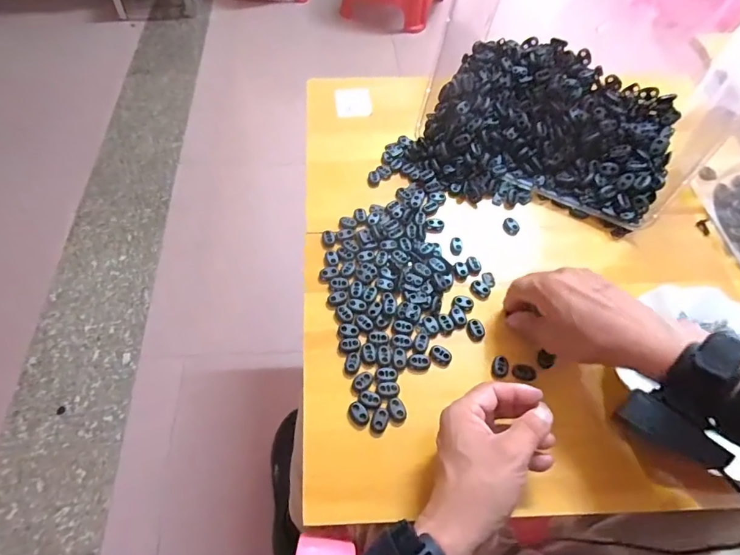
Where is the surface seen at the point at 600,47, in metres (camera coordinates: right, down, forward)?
(0.283, -0.283, 0.558)

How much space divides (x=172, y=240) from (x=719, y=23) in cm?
106.5

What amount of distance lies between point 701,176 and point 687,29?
0.175 m

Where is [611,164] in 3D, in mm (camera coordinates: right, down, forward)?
(286, -134, 540)

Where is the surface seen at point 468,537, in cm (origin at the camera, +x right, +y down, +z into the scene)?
(6.3, 16.9, 28.7)

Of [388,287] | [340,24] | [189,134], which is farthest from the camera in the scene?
[340,24]

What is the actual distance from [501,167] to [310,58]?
4.583ft

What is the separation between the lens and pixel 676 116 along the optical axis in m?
0.548

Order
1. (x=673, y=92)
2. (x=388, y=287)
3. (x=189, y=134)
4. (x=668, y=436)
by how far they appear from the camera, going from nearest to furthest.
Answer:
(x=668, y=436) → (x=388, y=287) → (x=673, y=92) → (x=189, y=134)

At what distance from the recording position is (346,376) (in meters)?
0.418

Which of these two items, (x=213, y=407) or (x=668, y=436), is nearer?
(x=668, y=436)

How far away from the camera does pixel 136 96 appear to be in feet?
4.322

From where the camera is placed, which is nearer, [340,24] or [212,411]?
[212,411]

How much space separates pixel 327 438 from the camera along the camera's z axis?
38.5 centimetres

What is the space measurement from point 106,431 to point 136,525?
7.41 inches

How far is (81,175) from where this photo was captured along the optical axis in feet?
4.928

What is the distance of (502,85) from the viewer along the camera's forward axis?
0.566 metres

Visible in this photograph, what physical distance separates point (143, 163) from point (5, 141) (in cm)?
57.3

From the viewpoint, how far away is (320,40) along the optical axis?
1738 mm

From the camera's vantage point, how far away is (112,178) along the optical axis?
47.24 inches

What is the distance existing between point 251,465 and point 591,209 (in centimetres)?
79.9

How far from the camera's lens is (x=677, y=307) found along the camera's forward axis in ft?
1.529

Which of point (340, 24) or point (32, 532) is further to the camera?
point (340, 24)
